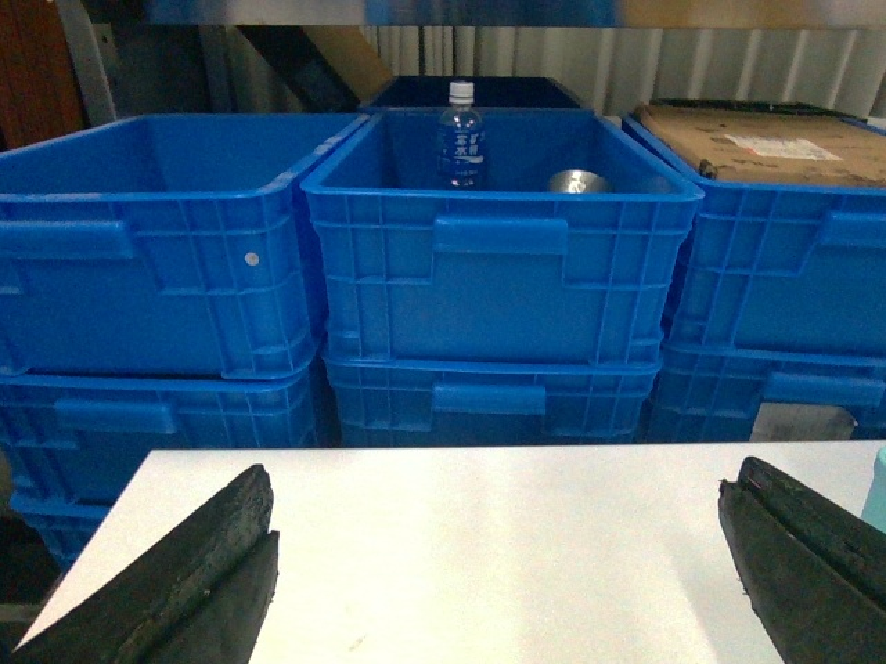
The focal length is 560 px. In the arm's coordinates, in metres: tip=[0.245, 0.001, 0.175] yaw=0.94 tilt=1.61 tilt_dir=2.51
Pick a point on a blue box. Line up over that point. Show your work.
Blue box: at (515, 270)
Spot straight below the gripper: below the image
Gap right in the image ≈ 0.041 m
Gap up in the image ≈ 0.351 m
Image right, in the arm's axes = (cos(yaw), sin(yaw)) = (cos(0.94), sin(0.94)) = (0.590, 0.808)
Image up, in the arm's axes = (-sin(yaw), cos(yaw)) = (-0.808, 0.590)
Move = gap right × image right + gap up × image up = 0.041 × (0.590, 0.808) + 0.351 × (-0.808, 0.590) = (-0.259, 0.240) m
New position = tip + move = (0.245, 0.001) + (-0.259, 0.240) = (-0.014, 0.241) m
Distance to move = √((-0.259)² + 0.240²) = 0.353 m
Lined up already (within 0.02 m)? 0.353 ≥ 0.02, so no
